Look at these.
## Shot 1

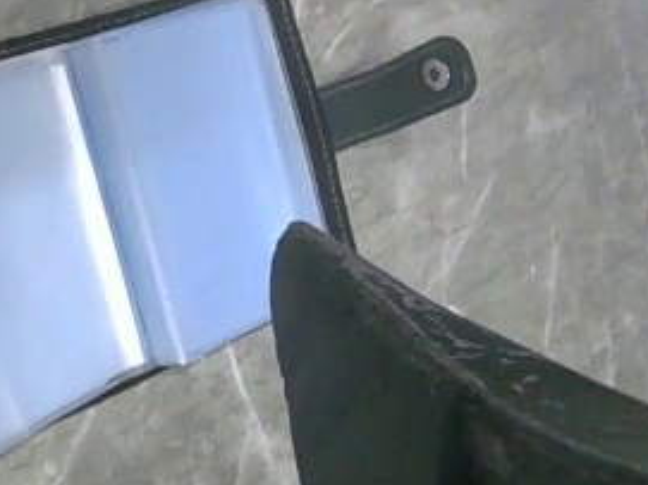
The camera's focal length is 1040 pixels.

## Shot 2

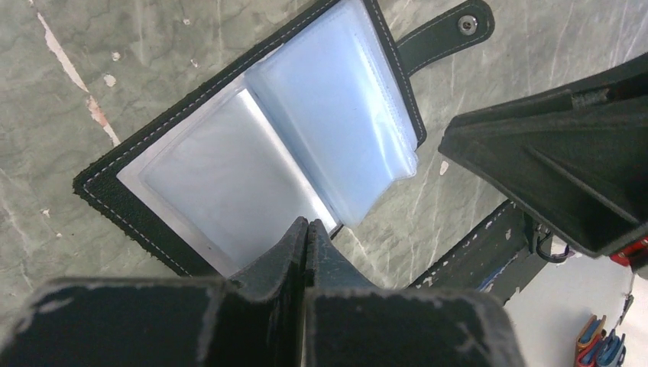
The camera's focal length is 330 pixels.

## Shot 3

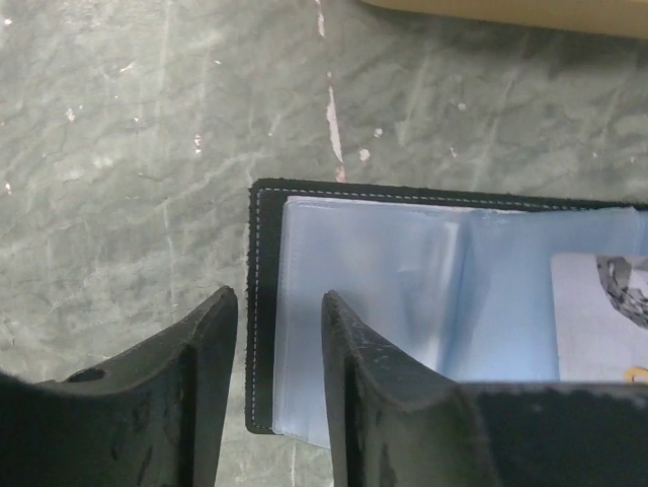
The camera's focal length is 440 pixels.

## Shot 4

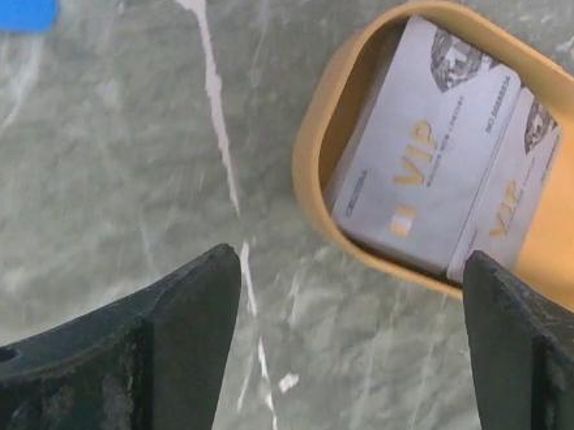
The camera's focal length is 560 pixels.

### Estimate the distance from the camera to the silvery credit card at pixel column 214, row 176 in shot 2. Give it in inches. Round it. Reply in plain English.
Close to 5in.

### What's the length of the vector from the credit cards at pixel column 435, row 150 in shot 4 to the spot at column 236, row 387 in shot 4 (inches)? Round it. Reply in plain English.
The distance is about 5in.

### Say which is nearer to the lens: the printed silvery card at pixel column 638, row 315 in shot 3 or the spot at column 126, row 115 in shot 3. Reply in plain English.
The printed silvery card at pixel column 638, row 315 in shot 3 is closer.

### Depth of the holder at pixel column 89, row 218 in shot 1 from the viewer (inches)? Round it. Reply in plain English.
About 11in.

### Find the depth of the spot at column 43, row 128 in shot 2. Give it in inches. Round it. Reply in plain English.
It's roughly 4in from the lens.

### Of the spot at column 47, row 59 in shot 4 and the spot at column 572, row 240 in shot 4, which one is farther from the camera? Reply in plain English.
Looks like the spot at column 572, row 240 in shot 4.

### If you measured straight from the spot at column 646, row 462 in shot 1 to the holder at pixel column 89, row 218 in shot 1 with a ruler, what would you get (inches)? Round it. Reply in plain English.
9in

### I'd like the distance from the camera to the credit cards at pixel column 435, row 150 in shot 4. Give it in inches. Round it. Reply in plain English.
8in or so.

